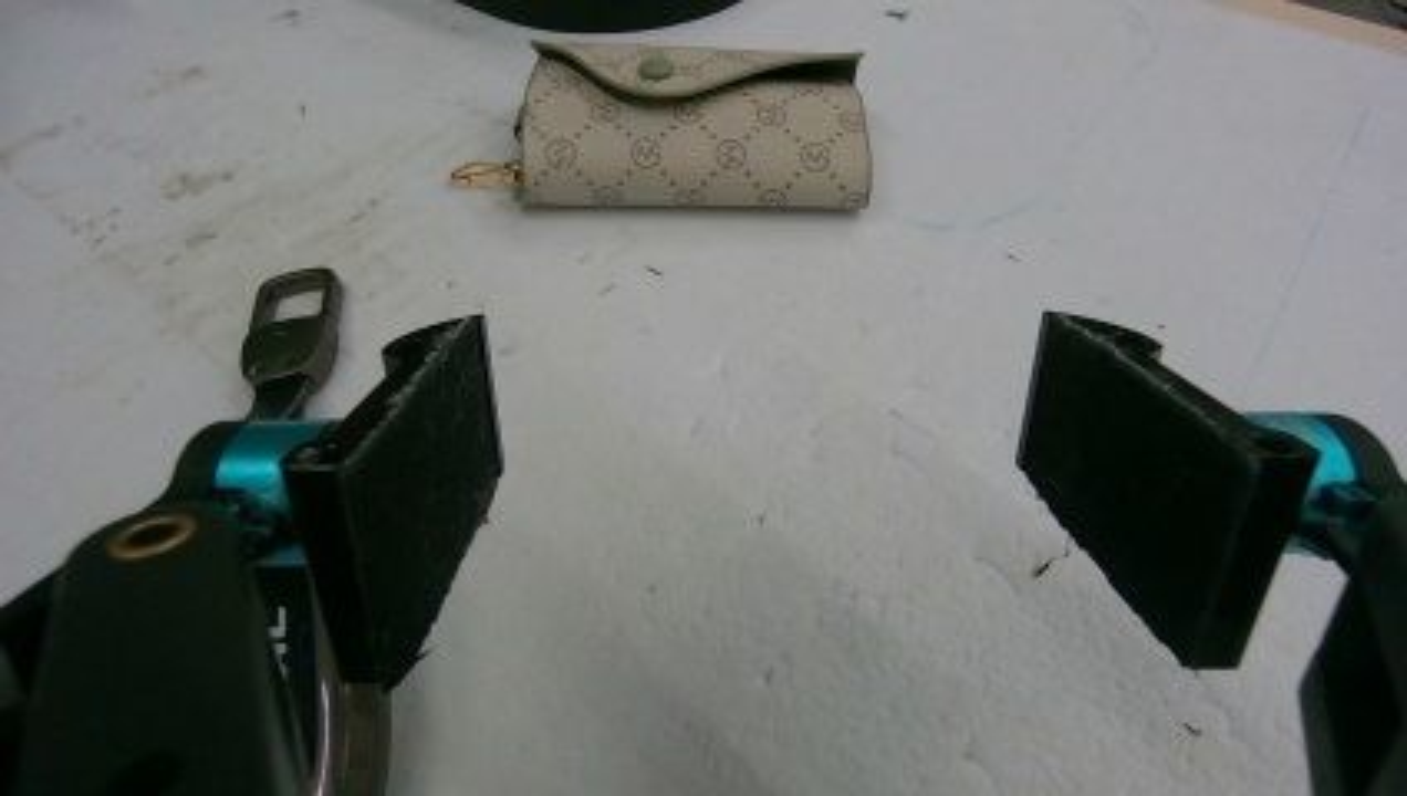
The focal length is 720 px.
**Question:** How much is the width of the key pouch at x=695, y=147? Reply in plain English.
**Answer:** 51 millimeters, roughly.

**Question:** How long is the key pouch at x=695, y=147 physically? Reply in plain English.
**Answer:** It's 102 millimeters long.

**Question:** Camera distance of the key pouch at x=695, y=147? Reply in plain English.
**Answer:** The key pouch at x=695, y=147 sits about 206 millimeters away.

